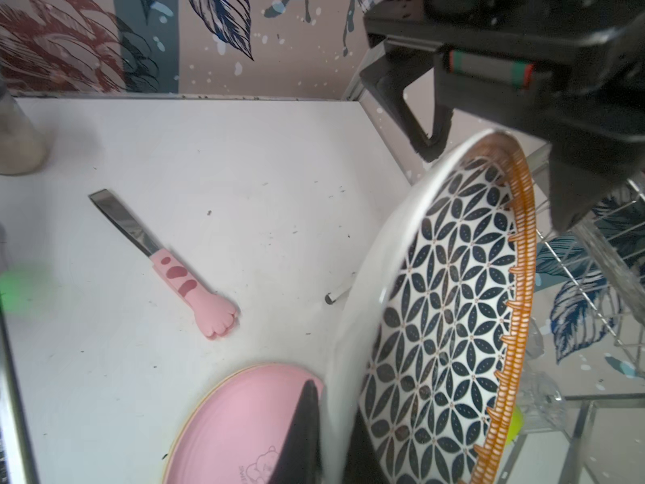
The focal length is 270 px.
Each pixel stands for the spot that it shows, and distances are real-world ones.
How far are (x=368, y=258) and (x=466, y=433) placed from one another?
0.537ft

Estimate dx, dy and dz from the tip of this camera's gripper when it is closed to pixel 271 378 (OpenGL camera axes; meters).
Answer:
(-0.066, -0.114, -0.257)

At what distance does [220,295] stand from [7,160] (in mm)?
274

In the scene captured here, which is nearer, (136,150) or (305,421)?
(305,421)

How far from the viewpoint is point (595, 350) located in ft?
1.695

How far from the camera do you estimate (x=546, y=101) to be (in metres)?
0.079

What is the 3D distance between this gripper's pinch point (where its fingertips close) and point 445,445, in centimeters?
11.7

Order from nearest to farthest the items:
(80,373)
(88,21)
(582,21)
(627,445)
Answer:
(582,21), (80,373), (88,21), (627,445)

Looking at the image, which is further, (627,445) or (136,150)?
(627,445)

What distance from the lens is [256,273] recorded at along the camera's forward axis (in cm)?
40.7

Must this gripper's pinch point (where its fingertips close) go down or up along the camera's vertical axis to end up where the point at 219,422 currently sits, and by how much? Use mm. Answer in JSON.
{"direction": "down", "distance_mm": 140}

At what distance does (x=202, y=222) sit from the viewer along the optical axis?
40.4cm

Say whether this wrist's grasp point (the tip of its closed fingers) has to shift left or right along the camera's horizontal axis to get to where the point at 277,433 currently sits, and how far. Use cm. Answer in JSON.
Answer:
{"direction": "left", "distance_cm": 5.4}

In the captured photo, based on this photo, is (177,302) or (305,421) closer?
(305,421)

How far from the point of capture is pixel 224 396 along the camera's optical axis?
1.034ft

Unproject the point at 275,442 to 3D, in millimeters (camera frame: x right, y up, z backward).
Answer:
(-56, -222, -326)

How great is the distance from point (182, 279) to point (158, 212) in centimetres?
10.8

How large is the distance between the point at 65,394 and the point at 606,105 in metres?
0.425

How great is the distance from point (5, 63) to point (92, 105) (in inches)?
4.44

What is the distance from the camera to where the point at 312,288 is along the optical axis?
0.437 m

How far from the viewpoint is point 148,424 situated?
28.8 centimetres

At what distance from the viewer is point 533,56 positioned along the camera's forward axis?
0.248ft

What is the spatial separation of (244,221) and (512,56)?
1.308 ft

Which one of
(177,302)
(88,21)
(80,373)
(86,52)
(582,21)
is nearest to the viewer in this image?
(582,21)

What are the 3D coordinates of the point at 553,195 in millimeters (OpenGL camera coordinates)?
(89, 17, -102)

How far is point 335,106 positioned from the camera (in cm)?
68.0

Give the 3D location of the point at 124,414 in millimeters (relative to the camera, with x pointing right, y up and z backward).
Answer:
(-202, -165, -284)
